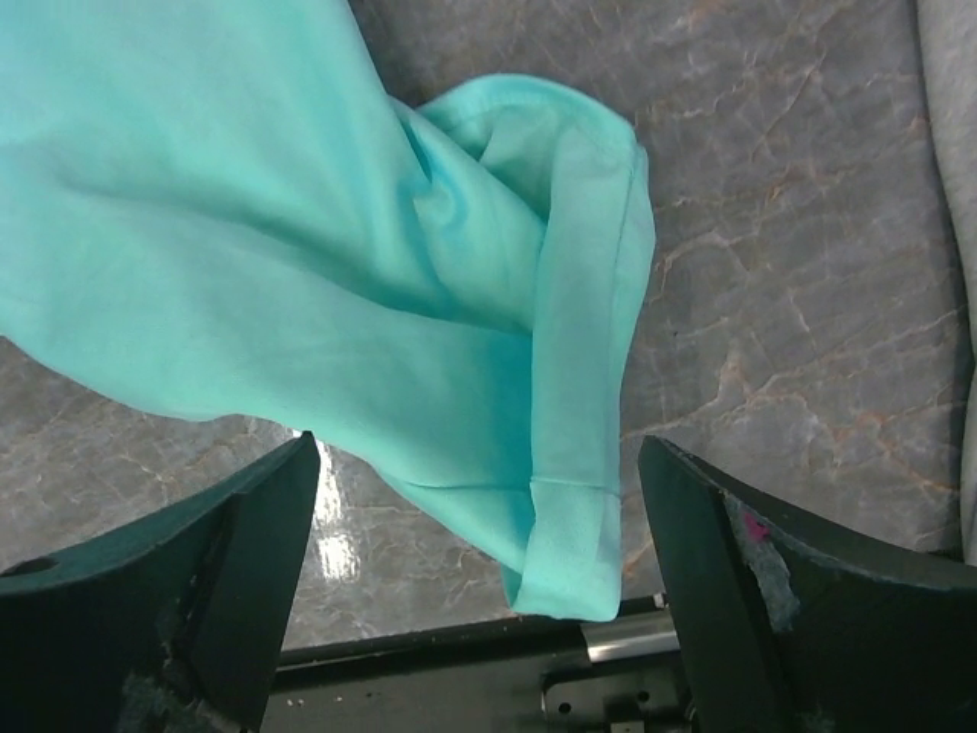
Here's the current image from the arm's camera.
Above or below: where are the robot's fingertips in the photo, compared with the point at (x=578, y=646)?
Above.

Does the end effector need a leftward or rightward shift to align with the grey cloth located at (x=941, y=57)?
Right.

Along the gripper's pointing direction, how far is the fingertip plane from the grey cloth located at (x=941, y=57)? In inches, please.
7.1 inches.

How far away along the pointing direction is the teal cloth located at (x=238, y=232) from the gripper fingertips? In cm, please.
11.3 centimeters.

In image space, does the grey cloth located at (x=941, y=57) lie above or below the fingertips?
Above.

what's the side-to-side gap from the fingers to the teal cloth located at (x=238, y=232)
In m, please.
0.095 meters to the left.

